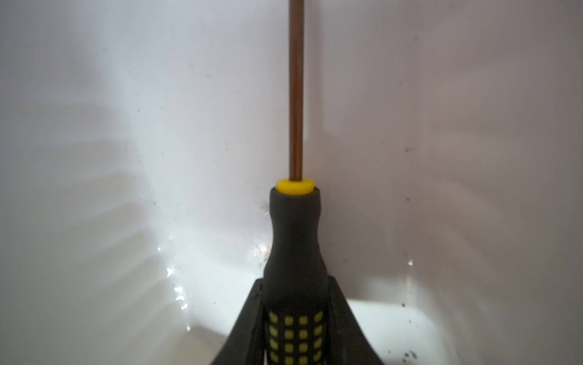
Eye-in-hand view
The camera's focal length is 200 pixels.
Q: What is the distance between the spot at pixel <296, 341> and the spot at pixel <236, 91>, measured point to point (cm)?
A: 9 cm
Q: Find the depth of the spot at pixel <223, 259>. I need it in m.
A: 0.11 m
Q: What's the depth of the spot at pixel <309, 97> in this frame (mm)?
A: 78 mm
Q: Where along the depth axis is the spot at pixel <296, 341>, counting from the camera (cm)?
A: 7 cm
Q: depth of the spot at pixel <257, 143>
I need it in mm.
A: 87 mm
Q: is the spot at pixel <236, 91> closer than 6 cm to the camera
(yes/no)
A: no
